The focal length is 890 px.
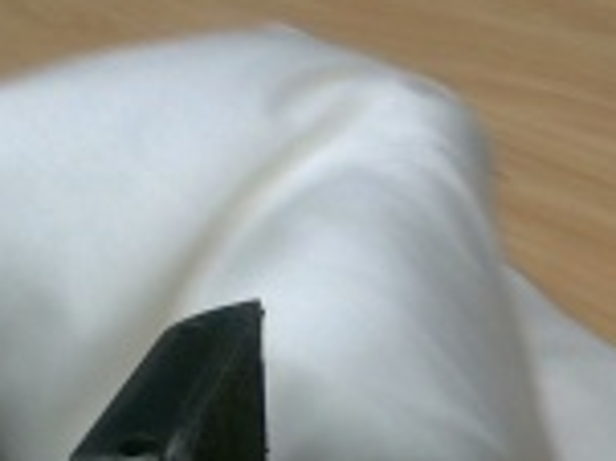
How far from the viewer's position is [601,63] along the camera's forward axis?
0.416 metres

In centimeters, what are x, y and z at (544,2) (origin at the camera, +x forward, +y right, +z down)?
(47.2, 12.5, -11.9)

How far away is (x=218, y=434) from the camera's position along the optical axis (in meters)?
0.078

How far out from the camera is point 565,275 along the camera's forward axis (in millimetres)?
304

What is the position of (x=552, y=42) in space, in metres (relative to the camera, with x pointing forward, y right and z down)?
(0.435, 0.120, -0.091)

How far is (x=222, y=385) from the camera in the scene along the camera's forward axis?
8.1 centimetres

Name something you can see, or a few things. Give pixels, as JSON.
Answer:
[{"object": "cloth", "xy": [348, 316]}]

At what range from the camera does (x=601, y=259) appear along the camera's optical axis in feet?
1.011

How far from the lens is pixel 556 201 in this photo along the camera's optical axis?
0.338m

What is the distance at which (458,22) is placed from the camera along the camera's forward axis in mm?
464

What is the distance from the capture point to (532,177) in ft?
1.156
